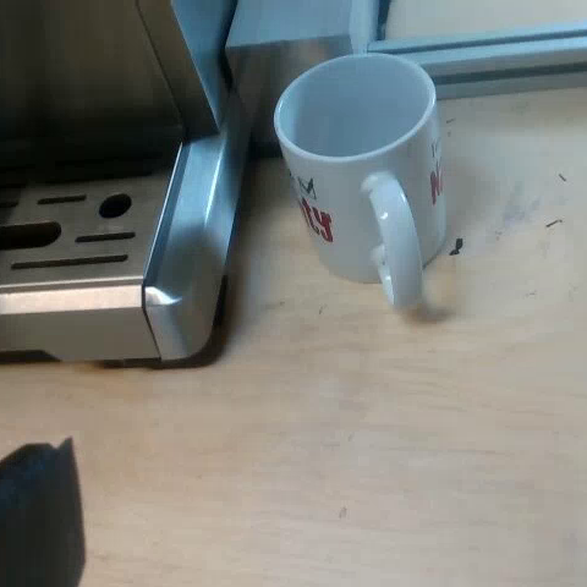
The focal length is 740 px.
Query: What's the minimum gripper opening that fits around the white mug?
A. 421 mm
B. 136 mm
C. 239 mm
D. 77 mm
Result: D
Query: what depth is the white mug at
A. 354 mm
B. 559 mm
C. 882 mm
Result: A
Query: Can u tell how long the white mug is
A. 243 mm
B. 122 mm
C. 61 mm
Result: B
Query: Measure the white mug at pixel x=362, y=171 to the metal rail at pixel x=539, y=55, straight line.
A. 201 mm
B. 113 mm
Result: A
